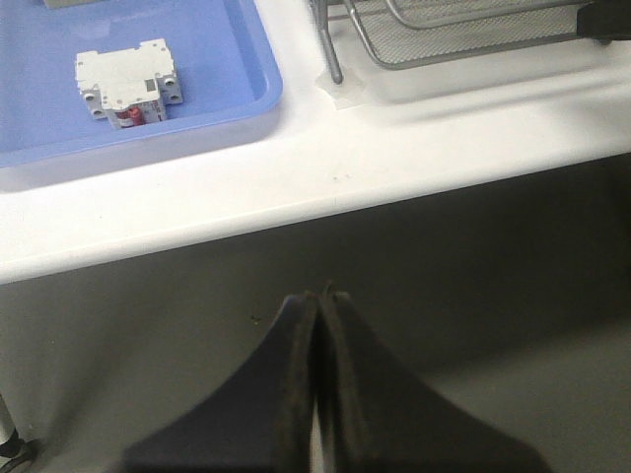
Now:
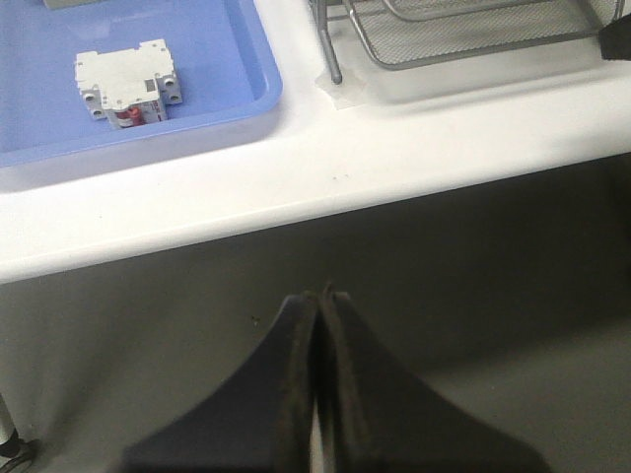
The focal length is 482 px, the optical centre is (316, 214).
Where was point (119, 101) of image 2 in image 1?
[119, 101]
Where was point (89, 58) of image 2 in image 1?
[89, 58]
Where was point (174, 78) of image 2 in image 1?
[174, 78]
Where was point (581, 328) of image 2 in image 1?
[581, 329]
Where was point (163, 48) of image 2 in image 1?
[163, 48]
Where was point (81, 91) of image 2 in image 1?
[81, 90]
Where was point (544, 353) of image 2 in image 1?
[545, 353]
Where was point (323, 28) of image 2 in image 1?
[324, 27]
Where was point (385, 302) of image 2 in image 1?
[385, 302]
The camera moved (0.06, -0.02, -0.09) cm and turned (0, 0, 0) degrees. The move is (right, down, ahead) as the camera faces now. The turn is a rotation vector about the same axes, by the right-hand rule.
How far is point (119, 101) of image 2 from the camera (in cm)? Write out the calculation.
Same point in image 1: (119, 101)
Lens distortion: small
Without the rotation = (119, 101) rotated by (0, 0, 0) degrees = (119, 101)
Disparity in x = 119 − 119 = 0 px, too small to triangulate
Estimated depth ≈ 38.0 cm
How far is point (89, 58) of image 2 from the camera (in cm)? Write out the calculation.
Same point in image 1: (89, 58)
Lens distortion: small
Without the rotation = (89, 58) rotated by (0, 0, 0) degrees = (89, 58)
Disparity in x = 89 − 89 = 0 px, too small to triangulate
Estimated depth ≈ 40.0 cm
